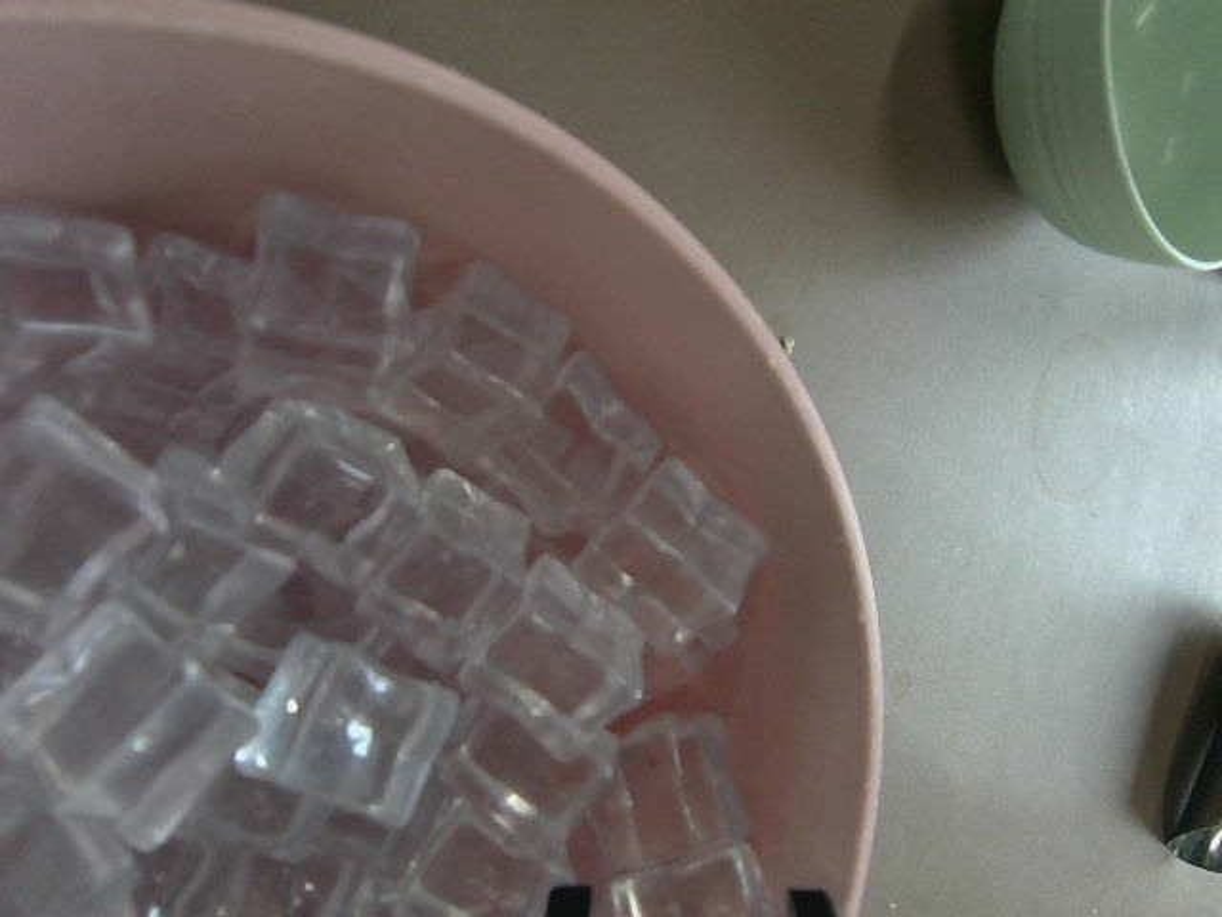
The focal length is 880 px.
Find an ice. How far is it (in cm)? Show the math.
Pixel: (350, 736)
Edges: (262, 695), (430, 769)
Span in the image = sqrt((430 - 262)**2 + (769 - 695)**2) = 184 px
Physical span ~ 3.1 cm
Distance from the camera = focal length * physical span / span in the image = 880 * 3.1 / 184 = 14.8 cm
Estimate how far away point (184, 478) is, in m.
0.129
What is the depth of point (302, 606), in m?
0.139
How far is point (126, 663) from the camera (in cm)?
12.6
